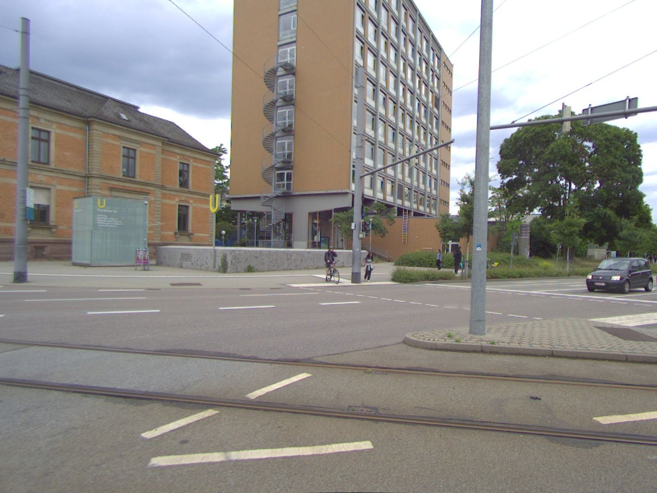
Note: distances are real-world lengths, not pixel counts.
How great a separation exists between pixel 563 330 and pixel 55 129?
36.4 meters

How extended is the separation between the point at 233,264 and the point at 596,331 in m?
20.1

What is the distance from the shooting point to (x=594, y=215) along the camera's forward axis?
4482 centimetres

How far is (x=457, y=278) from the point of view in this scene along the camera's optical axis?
23.4 meters

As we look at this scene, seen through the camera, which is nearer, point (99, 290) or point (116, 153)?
point (99, 290)

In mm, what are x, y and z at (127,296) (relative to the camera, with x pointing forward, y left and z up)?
(12170, 5795, -1385)

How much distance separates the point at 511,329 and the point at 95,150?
35444 millimetres

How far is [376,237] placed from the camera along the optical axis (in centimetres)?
4764

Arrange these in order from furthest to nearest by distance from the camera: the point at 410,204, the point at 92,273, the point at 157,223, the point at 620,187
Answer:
the point at 410,204
the point at 620,187
the point at 157,223
the point at 92,273

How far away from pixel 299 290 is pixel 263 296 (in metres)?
2.67

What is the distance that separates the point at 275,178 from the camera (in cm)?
5054

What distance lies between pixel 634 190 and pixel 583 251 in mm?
21110

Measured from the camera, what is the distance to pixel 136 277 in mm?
18319

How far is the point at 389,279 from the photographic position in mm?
21445

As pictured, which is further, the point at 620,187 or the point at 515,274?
the point at 620,187

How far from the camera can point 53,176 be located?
3194 centimetres

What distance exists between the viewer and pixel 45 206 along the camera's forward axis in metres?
32.0

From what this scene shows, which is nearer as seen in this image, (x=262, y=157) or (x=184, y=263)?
(x=184, y=263)

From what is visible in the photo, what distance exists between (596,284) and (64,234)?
117 feet

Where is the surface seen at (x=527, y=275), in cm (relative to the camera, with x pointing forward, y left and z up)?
(2661, -1352, -188)

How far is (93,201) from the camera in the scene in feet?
83.9

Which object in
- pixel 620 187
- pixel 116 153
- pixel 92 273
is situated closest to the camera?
pixel 92 273

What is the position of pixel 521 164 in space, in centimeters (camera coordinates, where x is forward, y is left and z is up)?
(5667, -2796, 1141)
